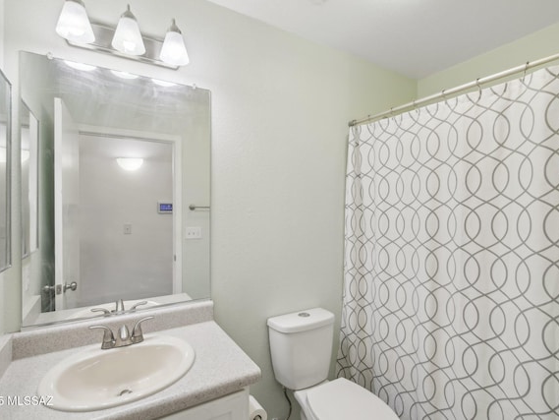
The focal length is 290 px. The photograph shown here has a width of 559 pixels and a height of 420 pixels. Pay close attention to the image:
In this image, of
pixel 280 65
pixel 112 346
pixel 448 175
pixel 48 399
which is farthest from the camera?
pixel 280 65

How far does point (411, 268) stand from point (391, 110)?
2.86 feet

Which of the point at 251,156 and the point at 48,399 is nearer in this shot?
the point at 48,399

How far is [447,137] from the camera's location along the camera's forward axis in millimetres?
1385

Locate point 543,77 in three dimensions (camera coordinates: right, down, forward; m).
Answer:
(0.99, -0.50, 1.07)

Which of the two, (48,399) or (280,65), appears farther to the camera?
(280,65)

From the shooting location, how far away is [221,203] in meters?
1.48

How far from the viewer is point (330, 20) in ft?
5.10

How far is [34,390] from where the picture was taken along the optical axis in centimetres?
89

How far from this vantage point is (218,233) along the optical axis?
1.48m

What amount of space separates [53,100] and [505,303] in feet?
6.63

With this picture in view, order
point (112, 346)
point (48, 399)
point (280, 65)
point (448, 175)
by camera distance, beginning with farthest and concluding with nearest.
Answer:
point (280, 65)
point (448, 175)
point (112, 346)
point (48, 399)

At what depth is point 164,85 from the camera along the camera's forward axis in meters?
1.34

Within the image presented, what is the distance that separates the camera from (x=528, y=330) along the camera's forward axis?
3.69ft

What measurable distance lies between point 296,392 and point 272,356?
0.71ft

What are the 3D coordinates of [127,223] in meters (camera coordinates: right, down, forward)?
(-0.68, 0.06, 1.30)

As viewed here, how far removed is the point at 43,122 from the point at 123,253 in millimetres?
601

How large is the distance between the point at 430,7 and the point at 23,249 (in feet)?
6.90

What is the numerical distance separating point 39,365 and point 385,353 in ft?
5.35

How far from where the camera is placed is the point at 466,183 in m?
1.32

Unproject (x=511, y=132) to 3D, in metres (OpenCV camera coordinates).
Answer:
(0.95, -0.32, 1.17)

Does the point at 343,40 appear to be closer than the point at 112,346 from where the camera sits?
No

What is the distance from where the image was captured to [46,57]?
113 centimetres
